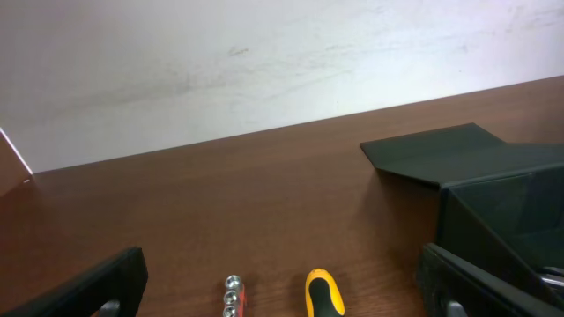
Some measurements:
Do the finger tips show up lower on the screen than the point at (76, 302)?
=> no
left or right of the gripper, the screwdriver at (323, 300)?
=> right
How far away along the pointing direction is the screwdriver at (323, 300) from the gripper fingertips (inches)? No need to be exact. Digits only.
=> 3
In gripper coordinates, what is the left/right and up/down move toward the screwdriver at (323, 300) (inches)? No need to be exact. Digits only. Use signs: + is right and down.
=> 1, 5
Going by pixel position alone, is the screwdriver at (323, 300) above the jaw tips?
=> no
